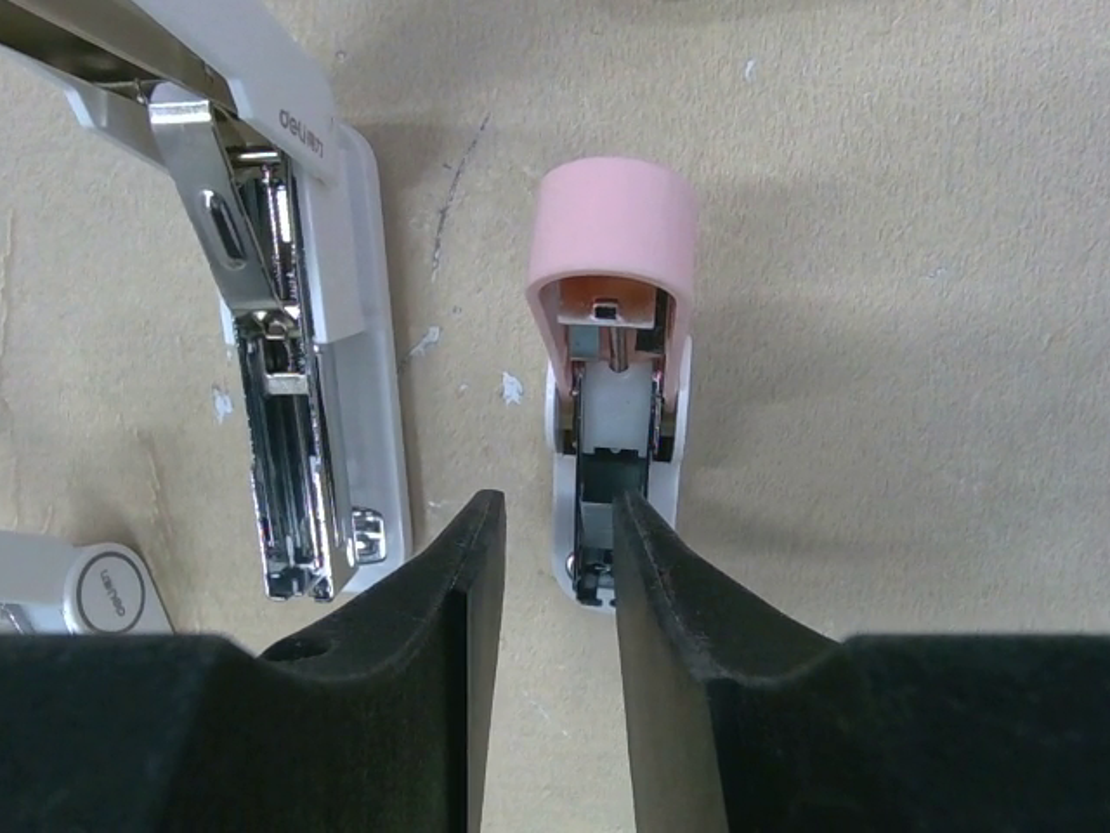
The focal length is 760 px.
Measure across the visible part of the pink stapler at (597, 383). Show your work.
Physical size ≈ 2.6 cm
Opposite edges: (547, 381), (688, 388)
Size in the image = √((688 - 547)² + (388 - 381)²) = 141 px
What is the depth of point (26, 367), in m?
0.185
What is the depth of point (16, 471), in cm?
19.4
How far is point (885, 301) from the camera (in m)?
0.155
